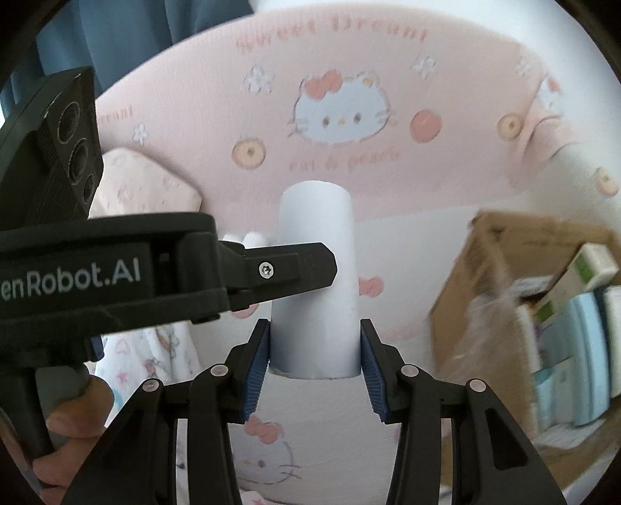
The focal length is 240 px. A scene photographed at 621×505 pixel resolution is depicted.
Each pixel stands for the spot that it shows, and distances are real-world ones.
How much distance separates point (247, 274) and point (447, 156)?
0.51m

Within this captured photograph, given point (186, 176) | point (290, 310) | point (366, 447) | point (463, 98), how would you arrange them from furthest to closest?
point (186, 176)
point (463, 98)
point (366, 447)
point (290, 310)

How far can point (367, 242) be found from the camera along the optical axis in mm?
405

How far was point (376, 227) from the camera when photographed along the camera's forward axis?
1.376 ft

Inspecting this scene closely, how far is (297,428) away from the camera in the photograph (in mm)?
248

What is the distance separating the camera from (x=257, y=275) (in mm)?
75

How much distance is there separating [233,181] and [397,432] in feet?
1.71

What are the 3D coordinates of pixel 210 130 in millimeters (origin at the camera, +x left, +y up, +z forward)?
(191, 247, 378)

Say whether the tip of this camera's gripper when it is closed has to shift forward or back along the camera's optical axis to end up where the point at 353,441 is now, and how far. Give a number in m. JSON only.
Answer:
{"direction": "forward", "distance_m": 0.093}

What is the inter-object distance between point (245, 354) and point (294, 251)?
47mm

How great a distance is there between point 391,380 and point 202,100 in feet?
1.56

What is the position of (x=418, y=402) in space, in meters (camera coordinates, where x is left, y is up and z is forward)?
(-0.035, -0.046, 0.062)

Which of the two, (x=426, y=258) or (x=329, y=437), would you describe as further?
(x=426, y=258)

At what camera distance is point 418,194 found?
443 millimetres

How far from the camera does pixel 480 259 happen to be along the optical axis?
17.7 cm

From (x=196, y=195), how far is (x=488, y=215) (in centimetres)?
52.3

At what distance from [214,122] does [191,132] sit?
0.05 m

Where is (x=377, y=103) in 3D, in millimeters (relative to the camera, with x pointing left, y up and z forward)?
(-129, 300, 373)

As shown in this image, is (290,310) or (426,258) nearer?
(290,310)

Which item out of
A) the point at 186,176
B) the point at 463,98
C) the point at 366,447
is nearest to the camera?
the point at 366,447

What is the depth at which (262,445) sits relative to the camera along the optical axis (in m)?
0.24

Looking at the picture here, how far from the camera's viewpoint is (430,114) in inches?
14.77

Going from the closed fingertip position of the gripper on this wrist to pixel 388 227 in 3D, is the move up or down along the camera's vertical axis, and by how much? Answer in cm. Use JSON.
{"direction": "up", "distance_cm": 9.5}

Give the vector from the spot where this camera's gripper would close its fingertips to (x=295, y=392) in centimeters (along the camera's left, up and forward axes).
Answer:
(2.1, -13.8, 15.1)

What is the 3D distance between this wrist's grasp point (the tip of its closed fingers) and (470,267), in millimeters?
170

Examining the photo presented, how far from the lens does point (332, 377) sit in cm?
9.7

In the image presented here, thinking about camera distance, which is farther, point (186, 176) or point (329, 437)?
point (186, 176)
